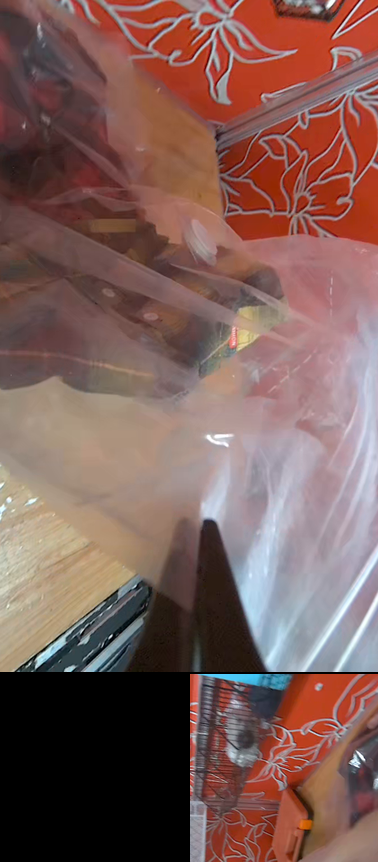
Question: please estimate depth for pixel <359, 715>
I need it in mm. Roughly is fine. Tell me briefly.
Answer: Roughly 655 mm.

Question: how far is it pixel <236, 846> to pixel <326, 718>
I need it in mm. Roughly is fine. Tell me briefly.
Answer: Roughly 601 mm in a straight line.

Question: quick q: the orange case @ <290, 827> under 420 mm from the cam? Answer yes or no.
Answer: No.

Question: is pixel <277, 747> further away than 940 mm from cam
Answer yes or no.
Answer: No.

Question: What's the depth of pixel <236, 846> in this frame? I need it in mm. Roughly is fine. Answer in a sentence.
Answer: I'd estimate 935 mm.

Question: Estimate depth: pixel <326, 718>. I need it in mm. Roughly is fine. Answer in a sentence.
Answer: Pixel <326, 718> sits about 656 mm away.

